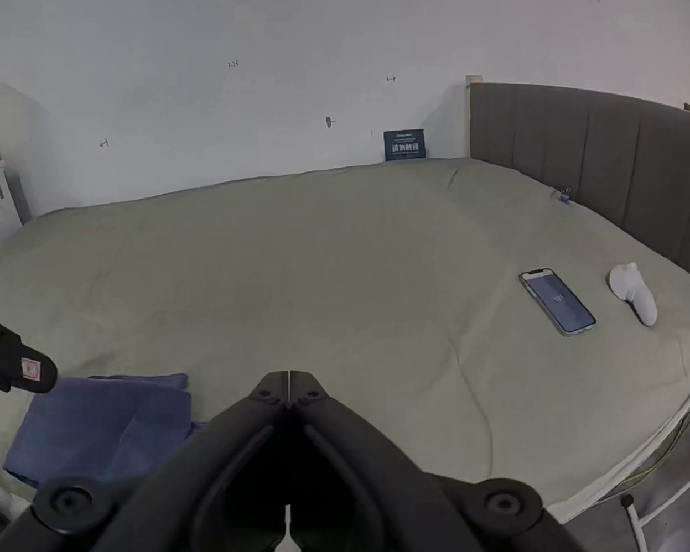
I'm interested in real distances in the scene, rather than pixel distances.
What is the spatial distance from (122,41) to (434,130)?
1.36 metres

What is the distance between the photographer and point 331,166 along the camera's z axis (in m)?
1.23

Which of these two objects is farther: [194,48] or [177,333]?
[194,48]

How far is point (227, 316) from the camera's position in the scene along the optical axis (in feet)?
1.46

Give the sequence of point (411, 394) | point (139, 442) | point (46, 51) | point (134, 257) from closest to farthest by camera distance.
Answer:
point (139, 442), point (411, 394), point (134, 257), point (46, 51)

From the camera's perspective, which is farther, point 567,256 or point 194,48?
point 194,48

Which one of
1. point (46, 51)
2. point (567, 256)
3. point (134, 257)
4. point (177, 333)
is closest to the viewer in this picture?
point (177, 333)

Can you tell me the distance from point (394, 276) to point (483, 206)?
0.36 m

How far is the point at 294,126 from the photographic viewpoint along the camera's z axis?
3.667ft

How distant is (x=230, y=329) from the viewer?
16.57 inches

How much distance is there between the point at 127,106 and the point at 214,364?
1.21 metres

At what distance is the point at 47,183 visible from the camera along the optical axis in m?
1.00

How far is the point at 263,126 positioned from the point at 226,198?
37.3 centimetres

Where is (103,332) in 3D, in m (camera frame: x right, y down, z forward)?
(-0.377, 0.103, 0.395)

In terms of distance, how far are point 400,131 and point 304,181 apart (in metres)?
0.49

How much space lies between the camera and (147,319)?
42.8 cm

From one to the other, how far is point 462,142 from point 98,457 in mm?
1500

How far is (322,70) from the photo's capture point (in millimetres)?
1021

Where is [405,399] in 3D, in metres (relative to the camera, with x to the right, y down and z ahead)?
(0.069, 0.135, 0.328)

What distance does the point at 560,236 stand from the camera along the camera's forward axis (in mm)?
563

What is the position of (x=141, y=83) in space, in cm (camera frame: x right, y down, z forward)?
(-78.6, -75.5, 89.8)

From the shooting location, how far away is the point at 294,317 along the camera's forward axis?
44.5 cm
